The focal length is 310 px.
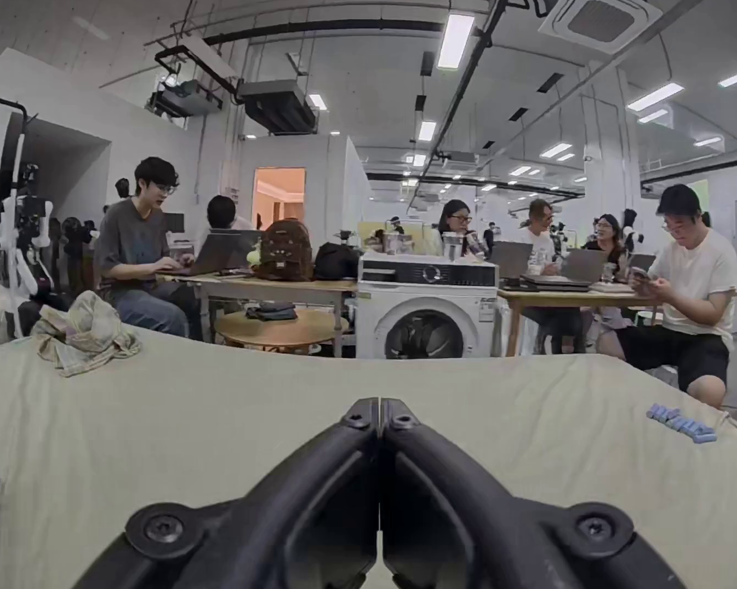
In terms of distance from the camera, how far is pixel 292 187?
5923mm

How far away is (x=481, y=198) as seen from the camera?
23.476ft

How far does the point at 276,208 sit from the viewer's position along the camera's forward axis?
6006 millimetres

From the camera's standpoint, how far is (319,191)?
5869 mm

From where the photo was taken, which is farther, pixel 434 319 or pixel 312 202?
pixel 312 202

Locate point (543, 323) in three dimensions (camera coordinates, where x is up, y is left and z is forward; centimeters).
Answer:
(-22.7, -124.1, 199.8)

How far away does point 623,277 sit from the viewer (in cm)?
157.1

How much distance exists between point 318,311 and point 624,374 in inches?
68.15

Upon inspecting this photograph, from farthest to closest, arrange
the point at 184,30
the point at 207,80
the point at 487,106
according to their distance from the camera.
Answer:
the point at 487,106, the point at 207,80, the point at 184,30

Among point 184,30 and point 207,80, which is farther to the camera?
point 207,80

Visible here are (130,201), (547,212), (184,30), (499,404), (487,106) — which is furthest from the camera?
(487,106)

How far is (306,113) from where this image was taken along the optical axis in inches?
198.29

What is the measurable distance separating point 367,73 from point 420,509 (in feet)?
25.41

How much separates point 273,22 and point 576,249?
5647 millimetres

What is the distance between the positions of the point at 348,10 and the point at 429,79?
133.00 inches

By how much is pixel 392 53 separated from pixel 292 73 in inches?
89.77

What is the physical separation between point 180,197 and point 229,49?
10.143 feet

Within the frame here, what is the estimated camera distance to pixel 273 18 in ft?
11.95

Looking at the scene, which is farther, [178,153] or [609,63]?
[178,153]

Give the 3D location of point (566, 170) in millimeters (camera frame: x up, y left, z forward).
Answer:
(2992, -4946, 6291)

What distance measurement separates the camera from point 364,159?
282.76 inches

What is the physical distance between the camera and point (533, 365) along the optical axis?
2.706ft

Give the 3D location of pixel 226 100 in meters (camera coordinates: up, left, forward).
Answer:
(3.728, 2.856, 4.915)
